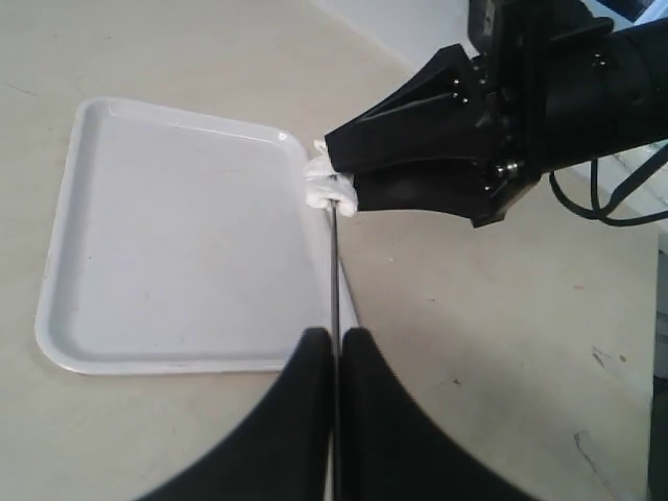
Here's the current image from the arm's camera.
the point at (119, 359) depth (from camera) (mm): 287
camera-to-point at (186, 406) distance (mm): 284
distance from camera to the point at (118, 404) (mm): 271
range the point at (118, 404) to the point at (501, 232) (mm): 399
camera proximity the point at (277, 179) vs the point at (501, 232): point at (277, 179)
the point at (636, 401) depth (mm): 427
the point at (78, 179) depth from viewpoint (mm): 364
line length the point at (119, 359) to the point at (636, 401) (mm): 399
